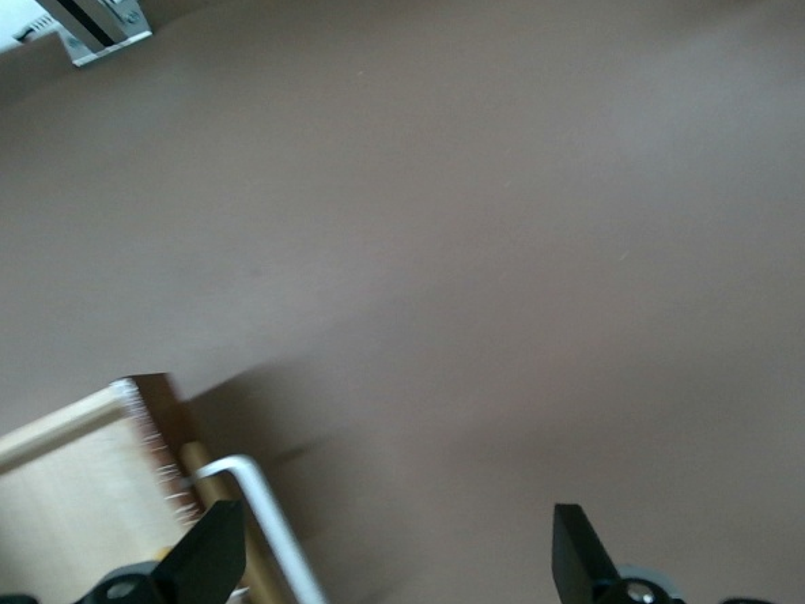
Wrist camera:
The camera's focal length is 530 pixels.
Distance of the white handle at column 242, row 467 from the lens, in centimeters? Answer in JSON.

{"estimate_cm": 38.8}

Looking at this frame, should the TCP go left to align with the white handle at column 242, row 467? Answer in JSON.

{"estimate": true}

